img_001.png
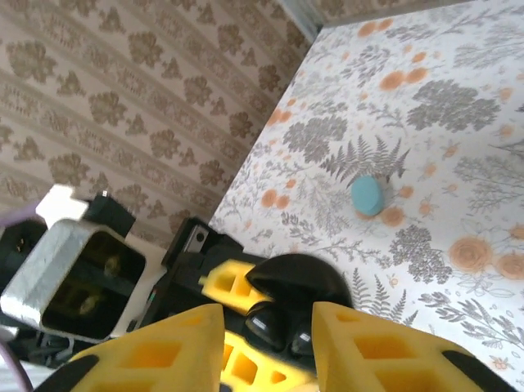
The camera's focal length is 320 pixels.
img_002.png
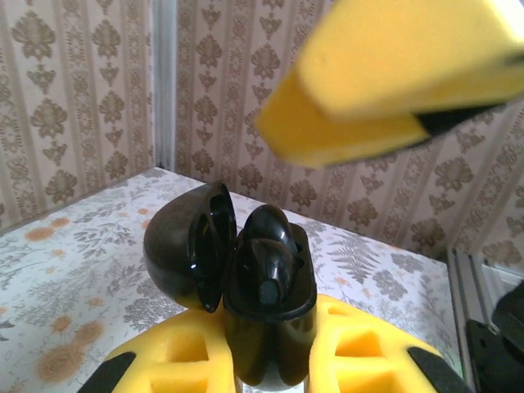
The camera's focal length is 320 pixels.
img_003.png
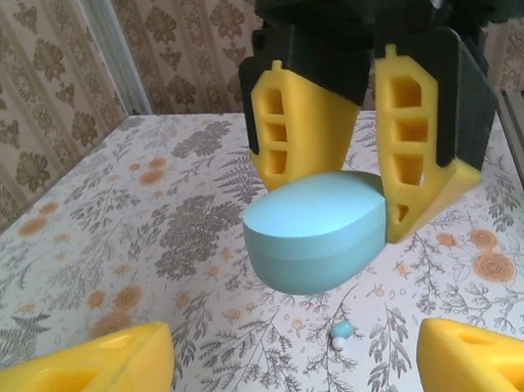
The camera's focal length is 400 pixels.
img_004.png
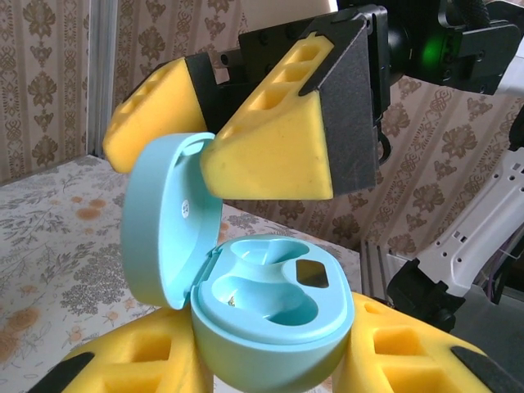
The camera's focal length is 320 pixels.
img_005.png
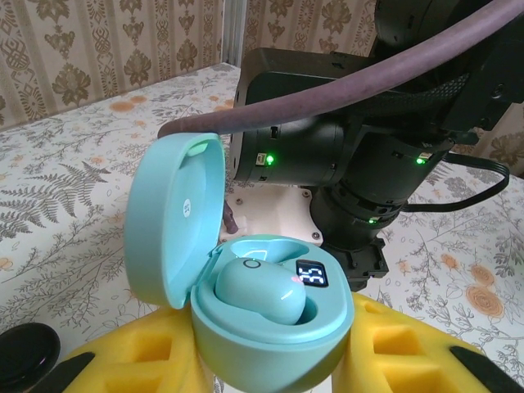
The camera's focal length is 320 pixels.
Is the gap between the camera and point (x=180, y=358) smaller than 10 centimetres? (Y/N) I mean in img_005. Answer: Y.
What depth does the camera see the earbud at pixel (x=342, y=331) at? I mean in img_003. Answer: 36 centimetres.
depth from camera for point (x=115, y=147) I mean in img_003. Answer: 75 centimetres.
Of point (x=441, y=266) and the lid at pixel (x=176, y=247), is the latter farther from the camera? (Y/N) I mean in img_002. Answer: N.
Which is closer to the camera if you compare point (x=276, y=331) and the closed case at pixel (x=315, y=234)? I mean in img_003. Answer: The closed case at pixel (x=315, y=234).
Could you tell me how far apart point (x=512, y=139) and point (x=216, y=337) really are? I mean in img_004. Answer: 46 centimetres.
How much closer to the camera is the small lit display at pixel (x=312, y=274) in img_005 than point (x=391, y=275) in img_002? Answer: 48 centimetres.
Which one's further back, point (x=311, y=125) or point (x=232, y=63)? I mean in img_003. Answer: Point (x=232, y=63).
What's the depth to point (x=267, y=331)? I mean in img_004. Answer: 6 centimetres.
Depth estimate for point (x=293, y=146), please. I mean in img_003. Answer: 15 centimetres.
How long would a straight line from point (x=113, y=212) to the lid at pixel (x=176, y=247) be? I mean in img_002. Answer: 62 centimetres.
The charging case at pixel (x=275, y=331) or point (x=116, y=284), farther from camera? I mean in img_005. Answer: Point (x=116, y=284).
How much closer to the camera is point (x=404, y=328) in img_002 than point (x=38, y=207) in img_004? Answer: 11 centimetres.
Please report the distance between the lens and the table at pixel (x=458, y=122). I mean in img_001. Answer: 44 centimetres.
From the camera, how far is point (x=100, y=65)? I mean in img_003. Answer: 83 centimetres.
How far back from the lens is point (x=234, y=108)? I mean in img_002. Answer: 75 centimetres.
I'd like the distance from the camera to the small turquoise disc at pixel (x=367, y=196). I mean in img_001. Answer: 46 centimetres.
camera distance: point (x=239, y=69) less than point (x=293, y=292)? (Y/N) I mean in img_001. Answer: N.
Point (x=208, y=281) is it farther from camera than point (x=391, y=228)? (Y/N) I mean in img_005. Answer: N.
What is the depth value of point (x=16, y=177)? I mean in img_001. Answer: 57 centimetres.
